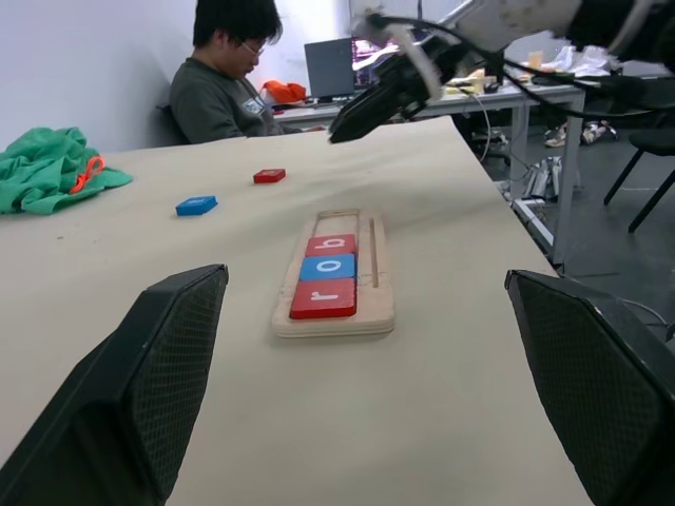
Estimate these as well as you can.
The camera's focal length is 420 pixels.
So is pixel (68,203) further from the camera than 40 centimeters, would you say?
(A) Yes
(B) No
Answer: (A)
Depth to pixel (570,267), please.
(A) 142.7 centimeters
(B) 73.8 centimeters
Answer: (A)
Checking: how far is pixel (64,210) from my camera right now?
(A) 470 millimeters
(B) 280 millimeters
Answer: (A)
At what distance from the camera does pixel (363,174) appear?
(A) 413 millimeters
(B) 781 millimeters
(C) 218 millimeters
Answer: (A)
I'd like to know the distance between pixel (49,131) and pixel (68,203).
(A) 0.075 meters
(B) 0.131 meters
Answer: (B)
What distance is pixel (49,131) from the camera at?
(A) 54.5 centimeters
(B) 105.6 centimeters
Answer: (A)
